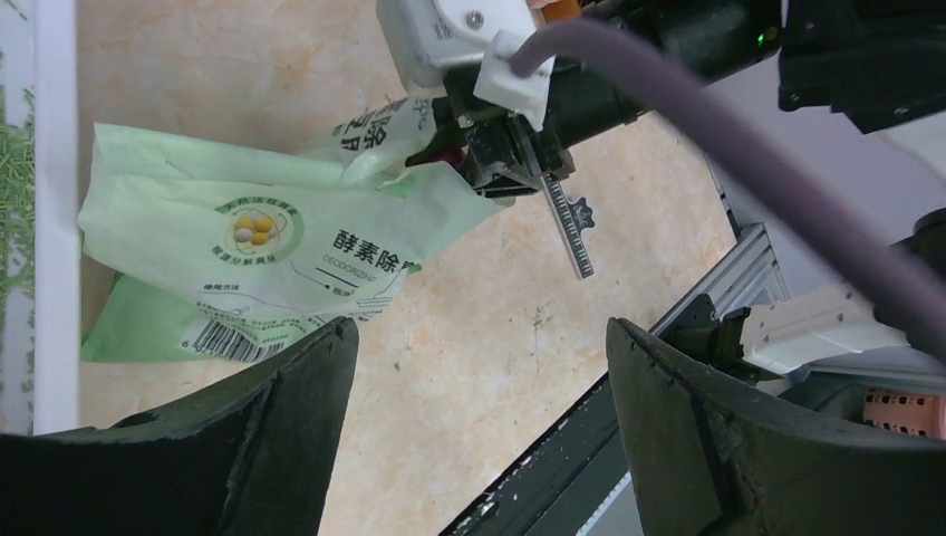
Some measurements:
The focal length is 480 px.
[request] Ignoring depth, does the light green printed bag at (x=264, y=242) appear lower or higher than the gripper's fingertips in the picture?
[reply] higher
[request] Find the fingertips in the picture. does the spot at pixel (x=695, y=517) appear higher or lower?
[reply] lower
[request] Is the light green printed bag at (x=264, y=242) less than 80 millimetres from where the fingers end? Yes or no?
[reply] no
